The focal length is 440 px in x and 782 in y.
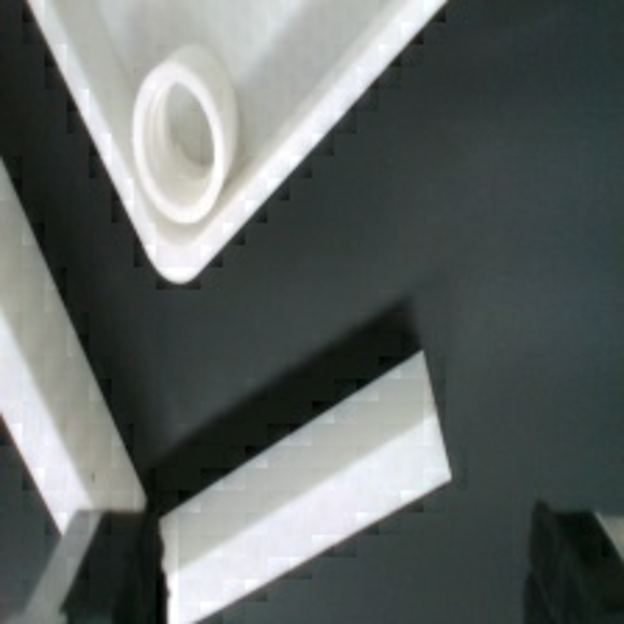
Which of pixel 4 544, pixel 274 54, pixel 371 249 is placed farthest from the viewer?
pixel 4 544

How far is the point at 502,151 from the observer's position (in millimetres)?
184

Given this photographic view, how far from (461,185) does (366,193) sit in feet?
0.132

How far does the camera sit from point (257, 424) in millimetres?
222

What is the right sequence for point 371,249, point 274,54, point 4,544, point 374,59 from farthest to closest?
point 4,544, point 371,249, point 274,54, point 374,59

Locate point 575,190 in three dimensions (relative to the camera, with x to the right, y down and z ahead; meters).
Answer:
(0.109, -0.028, 0.187)

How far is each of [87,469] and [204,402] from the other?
0.177ft

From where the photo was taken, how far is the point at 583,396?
211mm

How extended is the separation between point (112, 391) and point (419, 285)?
0.152m

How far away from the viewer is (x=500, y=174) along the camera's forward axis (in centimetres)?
18.6

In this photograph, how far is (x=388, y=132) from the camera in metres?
0.183

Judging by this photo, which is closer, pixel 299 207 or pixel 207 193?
pixel 207 193

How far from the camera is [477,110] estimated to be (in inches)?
7.09

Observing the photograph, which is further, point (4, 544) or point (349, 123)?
point (4, 544)

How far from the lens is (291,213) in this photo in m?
0.194

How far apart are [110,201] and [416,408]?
144 millimetres

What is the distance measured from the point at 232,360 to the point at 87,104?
8.9 centimetres

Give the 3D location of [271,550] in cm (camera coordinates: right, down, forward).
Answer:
(-2.1, 6.3, 20.3)

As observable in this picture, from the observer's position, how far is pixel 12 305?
18.0cm

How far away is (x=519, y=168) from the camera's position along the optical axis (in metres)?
0.185

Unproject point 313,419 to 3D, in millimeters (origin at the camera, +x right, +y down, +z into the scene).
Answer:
(-2, 31, 218)

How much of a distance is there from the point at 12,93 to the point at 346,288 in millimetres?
150

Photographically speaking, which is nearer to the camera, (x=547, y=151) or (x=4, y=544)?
(x=547, y=151)
